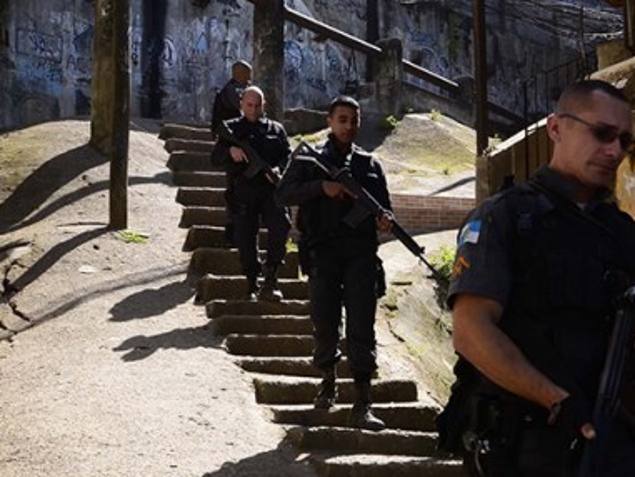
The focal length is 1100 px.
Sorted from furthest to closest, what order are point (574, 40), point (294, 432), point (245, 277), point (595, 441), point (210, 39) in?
point (574, 40)
point (210, 39)
point (245, 277)
point (294, 432)
point (595, 441)

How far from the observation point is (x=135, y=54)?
1875 centimetres

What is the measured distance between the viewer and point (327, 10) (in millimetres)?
23267

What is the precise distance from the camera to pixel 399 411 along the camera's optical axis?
645cm

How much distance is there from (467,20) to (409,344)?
18217 mm

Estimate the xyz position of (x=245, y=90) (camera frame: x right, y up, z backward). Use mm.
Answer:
(-523, 1098, -8544)

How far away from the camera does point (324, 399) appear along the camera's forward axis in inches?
248

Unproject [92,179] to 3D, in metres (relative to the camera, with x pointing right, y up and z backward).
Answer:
(-2.32, 0.60, -11.96)

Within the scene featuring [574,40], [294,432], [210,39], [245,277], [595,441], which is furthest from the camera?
[574,40]

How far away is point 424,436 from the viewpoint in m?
6.12

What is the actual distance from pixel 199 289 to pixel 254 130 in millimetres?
1269

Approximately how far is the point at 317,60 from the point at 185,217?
11.6 m

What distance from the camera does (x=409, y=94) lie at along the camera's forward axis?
1962 cm

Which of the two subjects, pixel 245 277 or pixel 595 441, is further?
pixel 245 277

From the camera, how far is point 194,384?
6585mm

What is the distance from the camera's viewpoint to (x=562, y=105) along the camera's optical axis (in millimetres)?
3062

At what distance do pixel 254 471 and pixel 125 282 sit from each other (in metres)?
3.95

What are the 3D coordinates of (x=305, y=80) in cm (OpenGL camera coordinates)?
(-19, 296, -2140)

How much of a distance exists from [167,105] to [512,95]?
354 inches

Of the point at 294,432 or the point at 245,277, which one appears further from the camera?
the point at 245,277

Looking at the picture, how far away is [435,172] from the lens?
16.0 meters

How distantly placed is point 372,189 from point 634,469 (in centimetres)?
351
